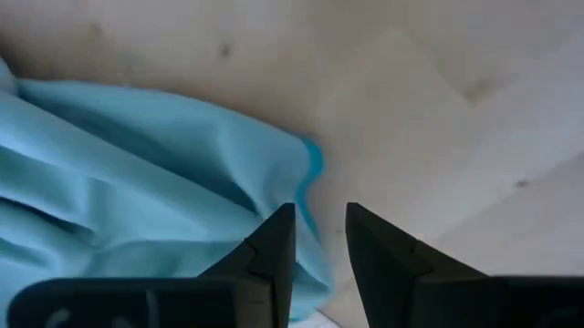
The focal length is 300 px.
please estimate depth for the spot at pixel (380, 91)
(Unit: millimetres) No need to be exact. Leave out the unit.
114
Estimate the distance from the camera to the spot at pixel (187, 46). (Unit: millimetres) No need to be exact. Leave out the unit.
112
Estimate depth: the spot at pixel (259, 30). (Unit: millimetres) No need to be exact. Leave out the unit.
106
